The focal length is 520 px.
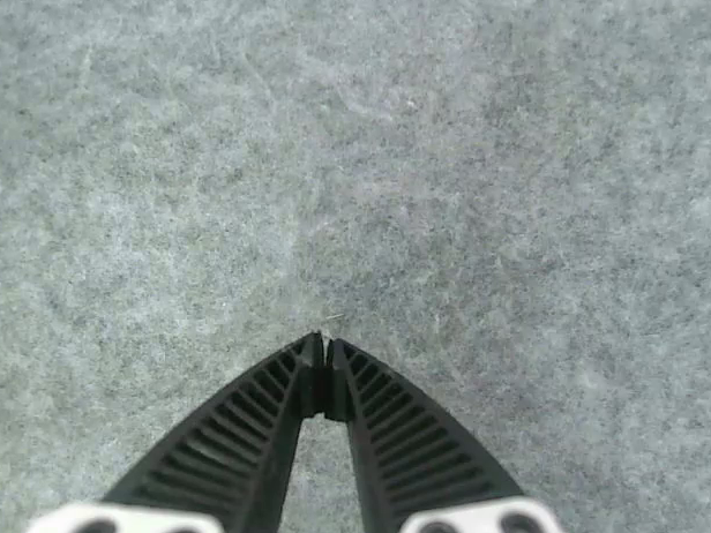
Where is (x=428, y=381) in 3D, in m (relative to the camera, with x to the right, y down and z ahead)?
(0.022, 0.035, 0.159)

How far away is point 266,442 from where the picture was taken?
94mm

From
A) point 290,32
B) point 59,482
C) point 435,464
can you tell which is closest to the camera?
point 435,464

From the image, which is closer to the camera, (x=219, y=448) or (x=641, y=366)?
(x=219, y=448)

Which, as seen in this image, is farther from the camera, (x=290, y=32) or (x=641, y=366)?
(x=290, y=32)

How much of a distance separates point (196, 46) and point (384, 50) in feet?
0.212

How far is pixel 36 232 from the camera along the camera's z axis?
172 mm

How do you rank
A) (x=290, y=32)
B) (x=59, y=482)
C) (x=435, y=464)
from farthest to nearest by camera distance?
1. (x=290, y=32)
2. (x=59, y=482)
3. (x=435, y=464)

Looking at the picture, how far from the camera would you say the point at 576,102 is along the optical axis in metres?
0.173

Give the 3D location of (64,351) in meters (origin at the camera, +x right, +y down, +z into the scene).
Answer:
(-0.092, 0.027, 0.165)

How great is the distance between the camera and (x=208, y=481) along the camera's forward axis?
0.083 m

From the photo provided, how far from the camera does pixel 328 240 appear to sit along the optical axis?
0.168m

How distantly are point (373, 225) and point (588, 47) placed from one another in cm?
9.4

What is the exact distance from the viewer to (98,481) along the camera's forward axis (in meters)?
0.157

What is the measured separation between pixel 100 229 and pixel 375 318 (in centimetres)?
9.5

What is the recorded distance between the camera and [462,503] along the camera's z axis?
0.079m

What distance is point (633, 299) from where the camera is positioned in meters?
0.162

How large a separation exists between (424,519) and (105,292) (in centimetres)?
13.5

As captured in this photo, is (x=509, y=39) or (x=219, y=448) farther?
(x=509, y=39)

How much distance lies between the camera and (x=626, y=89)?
17.3 centimetres

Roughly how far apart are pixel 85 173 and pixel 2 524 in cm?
11.1

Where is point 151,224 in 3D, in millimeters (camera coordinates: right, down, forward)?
(-67, -14, 172)

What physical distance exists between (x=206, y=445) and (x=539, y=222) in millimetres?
122
